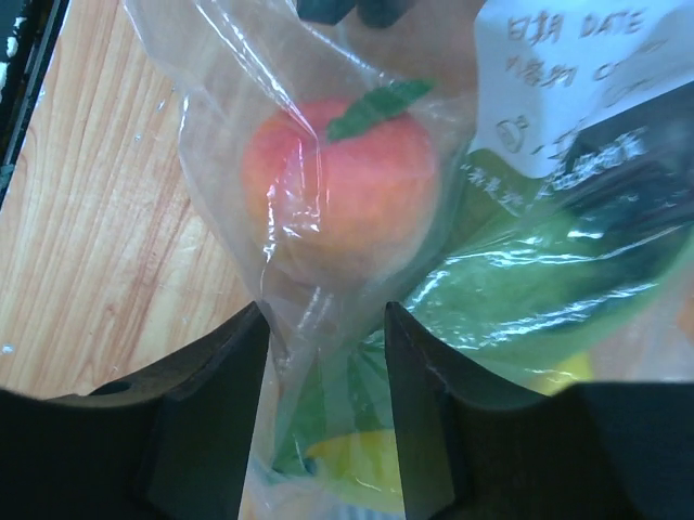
How much does the wrist need to advance for the fingertips to be even with the white label at [565, 67]?
(1) 3.1 centimetres
(2) 7.9 centimetres
(3) 5.0 centimetres
Answer: (1)
How much left-right adjustment before the fingers are lined up with the white label at [565, 67]?
(1) left 6.7 centimetres
(2) right 6.7 centimetres
Answer: (2)
